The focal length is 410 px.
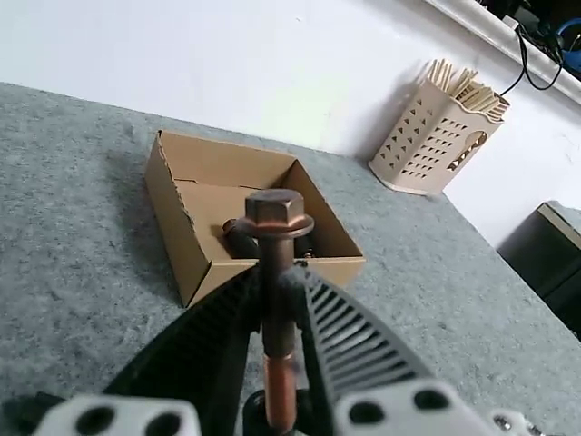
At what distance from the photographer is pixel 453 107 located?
0.54 m

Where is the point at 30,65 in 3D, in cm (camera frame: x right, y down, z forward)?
(-24.1, -14.1, 38.1)

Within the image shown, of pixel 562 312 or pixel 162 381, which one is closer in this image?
pixel 162 381

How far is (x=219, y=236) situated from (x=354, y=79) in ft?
1.02

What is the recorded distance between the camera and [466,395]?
13.81 inches

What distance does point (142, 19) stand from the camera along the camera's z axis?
15.44 inches

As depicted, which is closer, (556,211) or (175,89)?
(175,89)

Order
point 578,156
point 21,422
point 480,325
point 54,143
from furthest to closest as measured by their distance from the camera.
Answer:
point 578,156
point 480,325
point 54,143
point 21,422

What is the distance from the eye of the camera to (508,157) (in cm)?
80.0

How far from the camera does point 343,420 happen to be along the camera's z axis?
7.3cm

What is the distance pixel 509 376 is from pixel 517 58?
0.45 meters

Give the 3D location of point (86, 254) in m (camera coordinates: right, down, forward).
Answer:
(-0.138, 0.026, 0.280)

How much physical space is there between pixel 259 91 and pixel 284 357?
0.43 m

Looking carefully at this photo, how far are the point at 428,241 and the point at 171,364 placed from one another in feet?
1.65

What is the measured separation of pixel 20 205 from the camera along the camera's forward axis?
285 mm

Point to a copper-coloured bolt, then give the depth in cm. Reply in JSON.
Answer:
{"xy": [279, 213], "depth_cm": 10.5}

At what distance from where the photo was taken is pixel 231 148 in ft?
1.28

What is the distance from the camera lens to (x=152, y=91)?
1.462 ft
